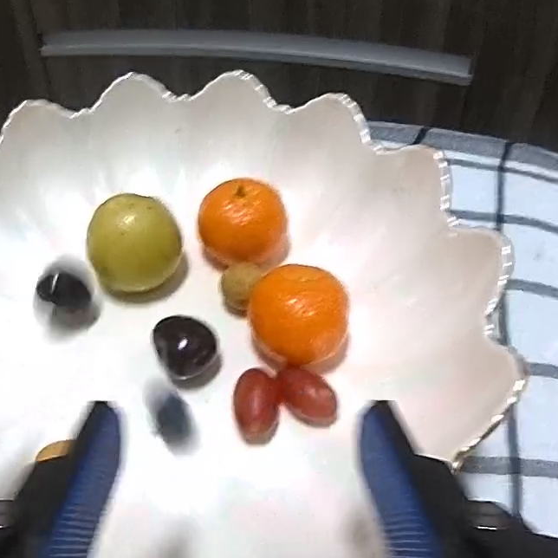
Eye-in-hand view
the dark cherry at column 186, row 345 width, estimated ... 2.5 cm
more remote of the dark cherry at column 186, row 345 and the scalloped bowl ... the dark cherry
